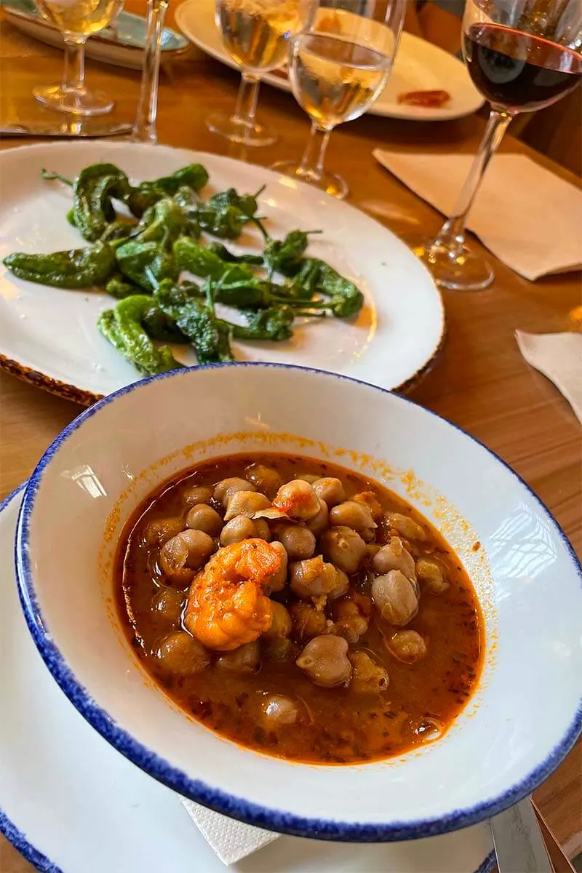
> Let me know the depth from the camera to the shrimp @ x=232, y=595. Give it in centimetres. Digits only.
36.4
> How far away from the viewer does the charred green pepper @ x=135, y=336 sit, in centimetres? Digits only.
50.9
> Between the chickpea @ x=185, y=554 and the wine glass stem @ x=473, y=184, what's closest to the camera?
chickpea
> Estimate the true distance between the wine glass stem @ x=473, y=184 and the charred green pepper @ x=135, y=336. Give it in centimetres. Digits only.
30.1
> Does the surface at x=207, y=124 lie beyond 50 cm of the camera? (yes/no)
yes
